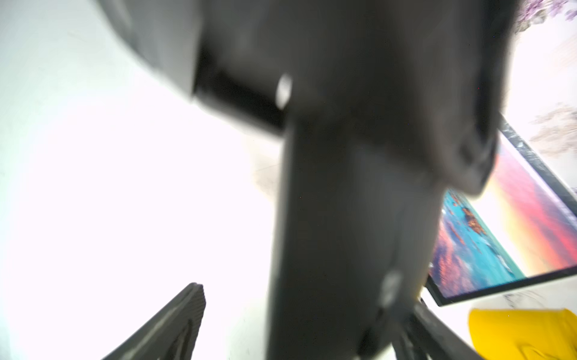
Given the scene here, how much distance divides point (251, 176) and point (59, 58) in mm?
255

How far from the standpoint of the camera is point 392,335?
0.255ft

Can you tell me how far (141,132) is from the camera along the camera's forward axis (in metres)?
0.240

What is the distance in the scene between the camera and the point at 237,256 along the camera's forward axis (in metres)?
0.228

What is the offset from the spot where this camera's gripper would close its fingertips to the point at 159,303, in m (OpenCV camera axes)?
(-0.118, 0.053, 0.085)

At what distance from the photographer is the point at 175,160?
24.5cm

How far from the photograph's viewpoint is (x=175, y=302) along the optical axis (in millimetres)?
81

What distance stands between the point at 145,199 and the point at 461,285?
0.441 metres

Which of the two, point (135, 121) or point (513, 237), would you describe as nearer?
point (135, 121)

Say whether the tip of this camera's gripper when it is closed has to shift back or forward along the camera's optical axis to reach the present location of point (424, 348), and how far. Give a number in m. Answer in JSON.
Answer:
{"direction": "back", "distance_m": 0.026}

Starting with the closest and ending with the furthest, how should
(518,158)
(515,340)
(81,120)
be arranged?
(81,120)
(518,158)
(515,340)

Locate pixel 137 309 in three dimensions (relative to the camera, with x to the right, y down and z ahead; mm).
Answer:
(-131, 104, 173)

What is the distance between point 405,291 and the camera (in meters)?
0.071

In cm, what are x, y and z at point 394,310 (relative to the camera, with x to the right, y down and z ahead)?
(3.7, 4.3, 7.2)

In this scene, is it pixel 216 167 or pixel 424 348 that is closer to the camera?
pixel 424 348

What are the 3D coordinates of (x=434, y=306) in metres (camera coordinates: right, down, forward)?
(0.236, 0.195, 0.331)

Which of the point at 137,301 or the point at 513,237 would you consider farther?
the point at 513,237

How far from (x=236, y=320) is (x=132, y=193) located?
16.1cm

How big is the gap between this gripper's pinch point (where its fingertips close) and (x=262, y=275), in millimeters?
149

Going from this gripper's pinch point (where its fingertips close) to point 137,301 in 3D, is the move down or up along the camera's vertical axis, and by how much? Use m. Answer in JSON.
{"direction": "down", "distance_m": 0.049}

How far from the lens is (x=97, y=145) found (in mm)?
214

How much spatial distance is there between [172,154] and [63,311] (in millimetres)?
157

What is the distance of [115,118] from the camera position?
0.770 feet

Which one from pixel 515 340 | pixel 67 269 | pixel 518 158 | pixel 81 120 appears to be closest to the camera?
pixel 67 269

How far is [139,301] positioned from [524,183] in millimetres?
449

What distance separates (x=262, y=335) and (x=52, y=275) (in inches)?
7.20

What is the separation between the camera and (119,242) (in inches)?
7.34
